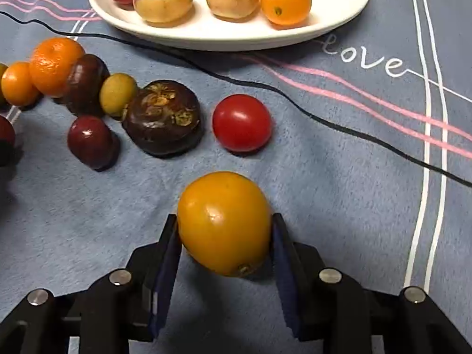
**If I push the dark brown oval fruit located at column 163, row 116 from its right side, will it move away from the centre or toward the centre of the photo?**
away from the centre

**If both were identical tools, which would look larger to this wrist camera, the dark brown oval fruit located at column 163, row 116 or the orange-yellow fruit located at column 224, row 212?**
the orange-yellow fruit

